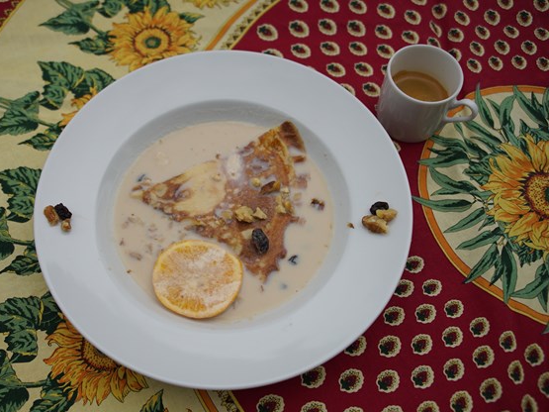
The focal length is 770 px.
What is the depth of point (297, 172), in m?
0.547
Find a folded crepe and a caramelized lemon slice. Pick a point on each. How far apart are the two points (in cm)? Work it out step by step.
Folded crepe: at (239, 196), depth ≈ 54.0 cm
Caramelized lemon slice: at (197, 278), depth ≈ 49.8 cm
Difference across the image ≈ 6.1 cm
Depth difference = 54.0 - 49.8 = 4.2 cm
Total distance = √(difference across the image² + depth difference²) = √(6.1² + 4.2²) = 7.4 cm
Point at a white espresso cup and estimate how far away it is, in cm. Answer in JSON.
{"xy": [415, 110], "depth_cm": 53.4}
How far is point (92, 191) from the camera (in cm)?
51.9
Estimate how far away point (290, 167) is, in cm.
54.7
